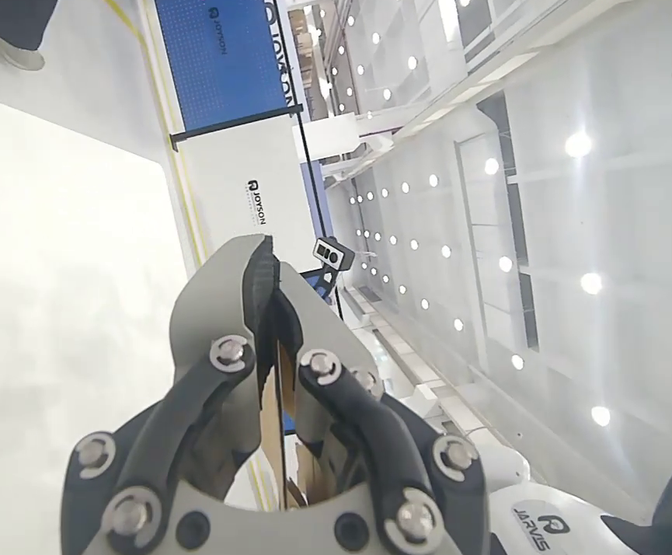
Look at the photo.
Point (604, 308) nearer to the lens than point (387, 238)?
yep

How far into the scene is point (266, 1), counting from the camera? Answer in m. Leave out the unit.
2.97

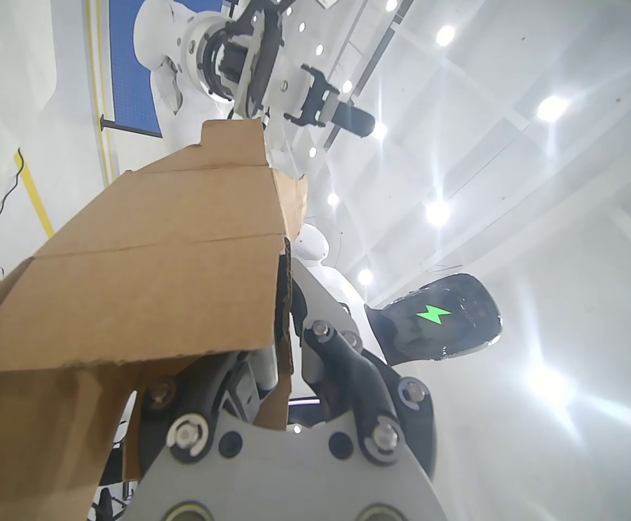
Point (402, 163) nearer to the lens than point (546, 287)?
nope

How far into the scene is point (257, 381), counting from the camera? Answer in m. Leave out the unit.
0.09

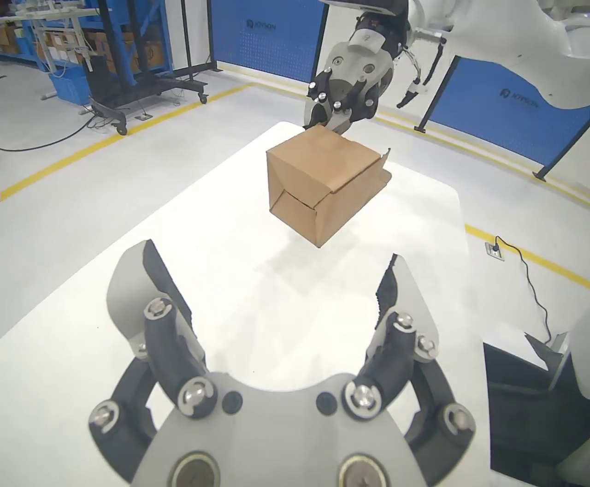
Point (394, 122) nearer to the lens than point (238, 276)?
nope

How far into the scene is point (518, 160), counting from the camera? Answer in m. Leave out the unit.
2.36

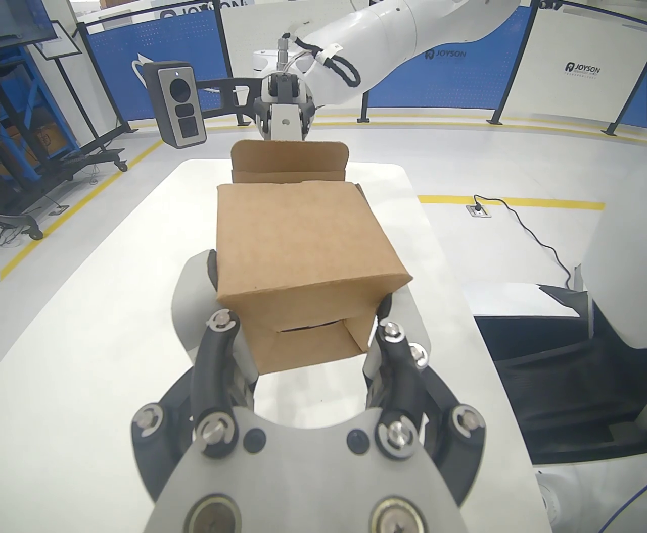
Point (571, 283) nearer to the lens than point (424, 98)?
yep

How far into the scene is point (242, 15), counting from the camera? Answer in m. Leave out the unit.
2.11

